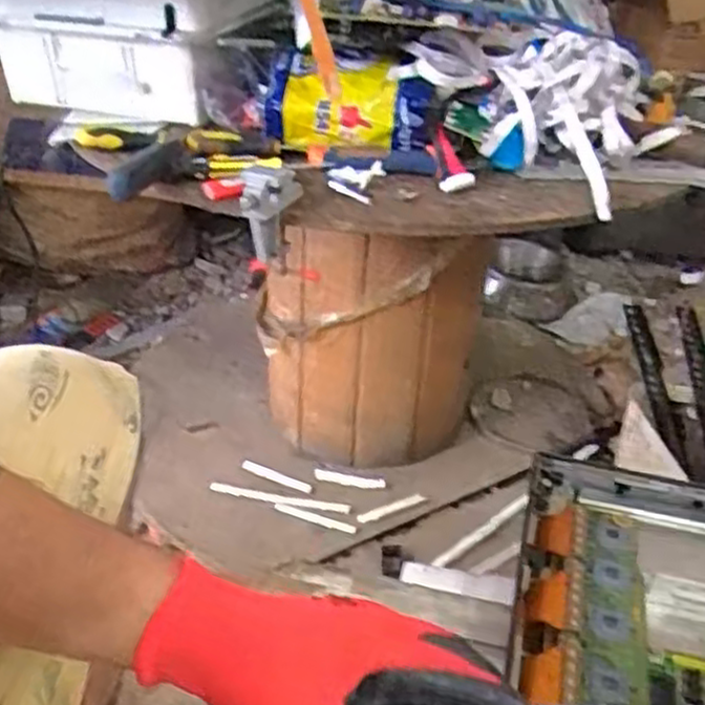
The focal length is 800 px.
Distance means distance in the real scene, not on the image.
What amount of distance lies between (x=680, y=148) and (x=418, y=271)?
30.9cm

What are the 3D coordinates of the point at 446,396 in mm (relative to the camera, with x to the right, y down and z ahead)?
(132, 61, 1128)

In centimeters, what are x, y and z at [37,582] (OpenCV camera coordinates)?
(-14.2, 10.4, 36.4)

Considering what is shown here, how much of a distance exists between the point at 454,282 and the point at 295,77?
14.23 inches

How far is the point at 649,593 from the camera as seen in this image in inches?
21.55

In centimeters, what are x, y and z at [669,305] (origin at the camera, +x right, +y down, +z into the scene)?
(63.3, -9.3, 159.9)

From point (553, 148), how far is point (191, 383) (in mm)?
708

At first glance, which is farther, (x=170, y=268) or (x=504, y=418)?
(x=170, y=268)

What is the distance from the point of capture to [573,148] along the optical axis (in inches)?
29.23

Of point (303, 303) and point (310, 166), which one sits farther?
point (303, 303)

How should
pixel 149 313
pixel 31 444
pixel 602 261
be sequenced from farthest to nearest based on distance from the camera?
pixel 602 261
pixel 149 313
pixel 31 444

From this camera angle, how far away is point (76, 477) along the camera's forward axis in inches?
17.71

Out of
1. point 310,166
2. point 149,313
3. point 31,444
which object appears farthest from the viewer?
point 149,313

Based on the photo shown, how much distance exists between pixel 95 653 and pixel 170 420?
0.822 meters

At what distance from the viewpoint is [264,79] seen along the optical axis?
769 millimetres

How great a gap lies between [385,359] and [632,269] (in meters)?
0.929

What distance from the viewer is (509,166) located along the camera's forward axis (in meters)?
0.747

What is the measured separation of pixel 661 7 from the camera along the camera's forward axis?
1557mm

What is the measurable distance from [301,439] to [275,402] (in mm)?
64

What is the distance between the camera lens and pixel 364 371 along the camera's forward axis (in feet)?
3.319

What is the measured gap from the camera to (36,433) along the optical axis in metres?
0.444

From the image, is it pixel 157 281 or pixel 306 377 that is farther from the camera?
pixel 157 281

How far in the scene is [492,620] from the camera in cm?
56.6
